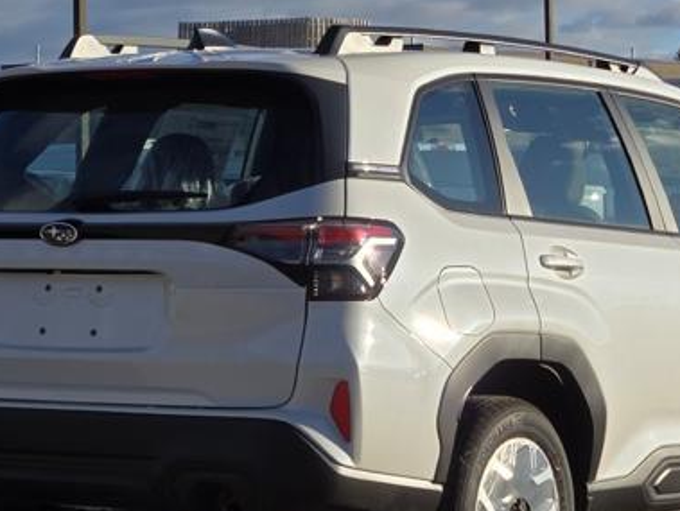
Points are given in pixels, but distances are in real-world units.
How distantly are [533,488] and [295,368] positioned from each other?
3.62ft

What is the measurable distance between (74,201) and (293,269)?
2.72 ft

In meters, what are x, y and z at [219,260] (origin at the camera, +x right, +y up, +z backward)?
(-0.35, -0.02, -6.72)

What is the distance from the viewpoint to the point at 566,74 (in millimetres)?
7909

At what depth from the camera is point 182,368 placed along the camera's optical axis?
676 centimetres

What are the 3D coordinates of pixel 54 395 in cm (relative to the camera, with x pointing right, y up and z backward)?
(-86, -42, -697)

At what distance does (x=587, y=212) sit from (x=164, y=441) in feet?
6.03

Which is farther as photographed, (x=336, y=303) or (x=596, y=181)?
(x=596, y=181)

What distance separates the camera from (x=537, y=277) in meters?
7.30

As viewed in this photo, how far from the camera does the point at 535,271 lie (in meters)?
7.30

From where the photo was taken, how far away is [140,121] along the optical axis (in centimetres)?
717

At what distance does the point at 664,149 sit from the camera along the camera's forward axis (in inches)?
326

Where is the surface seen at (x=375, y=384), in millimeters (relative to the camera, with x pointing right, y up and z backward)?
(103, -371, -6634)

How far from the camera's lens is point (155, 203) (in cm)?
693

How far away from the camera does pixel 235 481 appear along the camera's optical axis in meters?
6.63

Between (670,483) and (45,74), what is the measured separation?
8.32 ft

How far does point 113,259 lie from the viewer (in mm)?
6873

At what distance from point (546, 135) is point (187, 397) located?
1699 mm

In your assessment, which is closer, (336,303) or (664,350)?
(336,303)

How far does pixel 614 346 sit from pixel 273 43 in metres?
2.29
